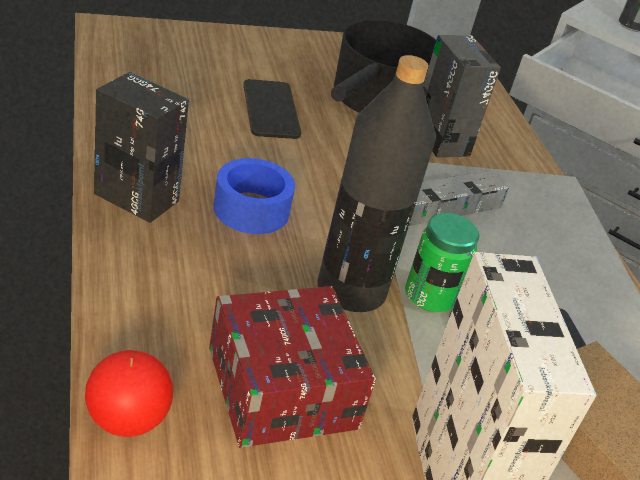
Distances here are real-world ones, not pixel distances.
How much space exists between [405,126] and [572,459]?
1.269 ft

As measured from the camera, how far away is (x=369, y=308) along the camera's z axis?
41.18 inches

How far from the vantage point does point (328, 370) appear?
854 mm

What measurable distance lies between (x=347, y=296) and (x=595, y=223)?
0.458m

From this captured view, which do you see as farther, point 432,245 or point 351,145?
point 432,245

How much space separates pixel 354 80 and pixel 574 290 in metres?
0.422

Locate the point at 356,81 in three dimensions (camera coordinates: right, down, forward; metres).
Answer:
(0.052, -0.227, 1.251)

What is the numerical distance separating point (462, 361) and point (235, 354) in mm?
219

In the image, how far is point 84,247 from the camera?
1.046 meters

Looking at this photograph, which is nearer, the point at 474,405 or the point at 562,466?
the point at 474,405

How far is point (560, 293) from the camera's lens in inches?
44.87

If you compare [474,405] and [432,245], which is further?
[432,245]

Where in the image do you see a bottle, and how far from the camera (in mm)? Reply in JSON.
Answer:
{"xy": [379, 190], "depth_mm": 933}

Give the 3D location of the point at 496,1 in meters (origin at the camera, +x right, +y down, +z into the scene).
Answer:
(0.710, -0.960, 3.514)

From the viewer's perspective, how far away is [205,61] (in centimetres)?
145.1

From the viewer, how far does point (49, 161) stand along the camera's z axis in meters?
2.171

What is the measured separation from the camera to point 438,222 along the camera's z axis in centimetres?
102.3

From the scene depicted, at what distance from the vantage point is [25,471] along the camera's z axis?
1490 mm
